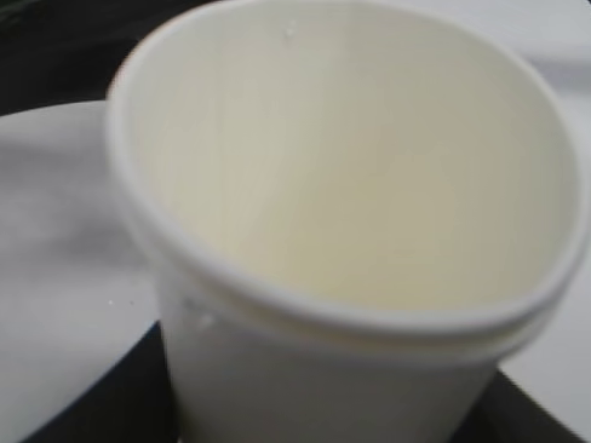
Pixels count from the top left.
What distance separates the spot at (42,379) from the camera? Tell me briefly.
I'd say 165 mm.
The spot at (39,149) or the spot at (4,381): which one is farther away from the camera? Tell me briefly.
the spot at (39,149)
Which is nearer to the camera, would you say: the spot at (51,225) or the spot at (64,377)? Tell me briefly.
The nearer one is the spot at (64,377).
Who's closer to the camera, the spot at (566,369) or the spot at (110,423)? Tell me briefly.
The spot at (110,423).
